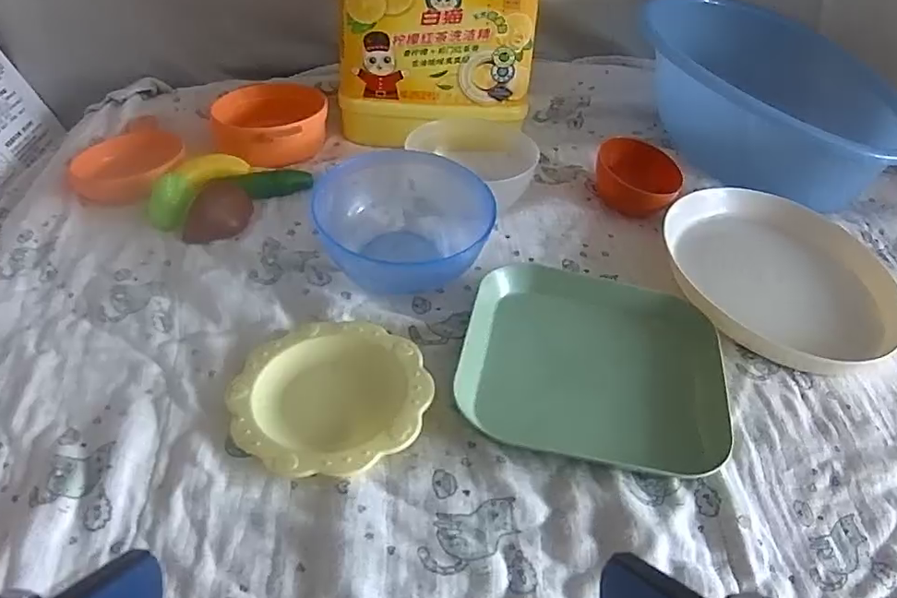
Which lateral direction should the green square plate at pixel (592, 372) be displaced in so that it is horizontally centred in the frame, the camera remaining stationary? left
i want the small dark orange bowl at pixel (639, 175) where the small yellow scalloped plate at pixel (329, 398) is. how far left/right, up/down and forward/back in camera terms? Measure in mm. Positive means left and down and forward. +216, +162, -129
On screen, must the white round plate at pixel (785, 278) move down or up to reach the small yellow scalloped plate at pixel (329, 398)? down
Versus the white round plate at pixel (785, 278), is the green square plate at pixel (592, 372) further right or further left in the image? left
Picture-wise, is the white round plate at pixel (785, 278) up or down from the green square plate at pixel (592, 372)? up
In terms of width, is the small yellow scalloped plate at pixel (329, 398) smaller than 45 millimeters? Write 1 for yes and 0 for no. 0
